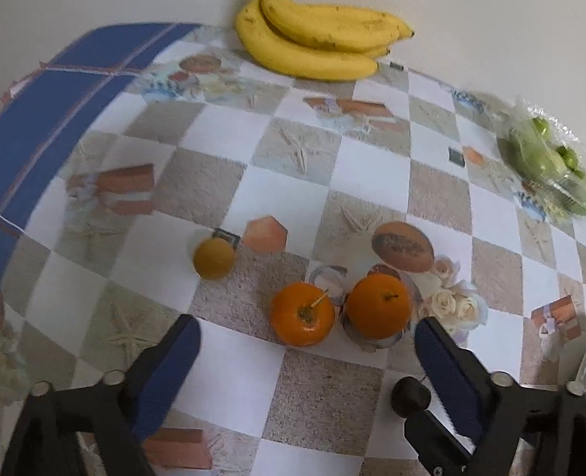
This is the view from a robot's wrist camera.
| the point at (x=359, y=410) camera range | 15.9 cm |
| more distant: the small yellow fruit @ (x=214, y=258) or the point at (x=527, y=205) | The point at (x=527, y=205) |
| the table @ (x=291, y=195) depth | 22.0 cm |
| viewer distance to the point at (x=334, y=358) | 17.3 cm |
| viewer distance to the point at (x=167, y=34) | 32.7 cm |
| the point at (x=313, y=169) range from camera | 23.3 cm |
